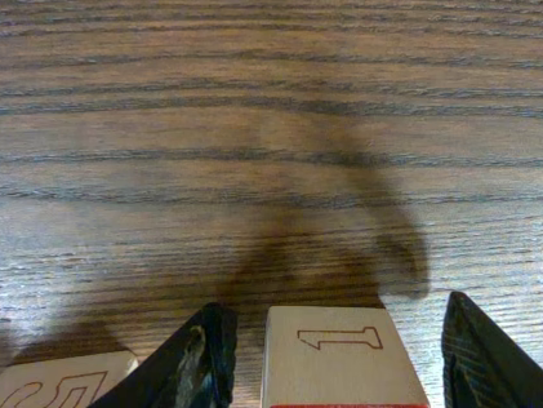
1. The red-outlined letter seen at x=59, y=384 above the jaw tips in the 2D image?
No.
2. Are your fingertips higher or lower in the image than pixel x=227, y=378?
The fingertips are higher in the image.
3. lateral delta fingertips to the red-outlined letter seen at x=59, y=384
5.7 centimeters left, more or less.
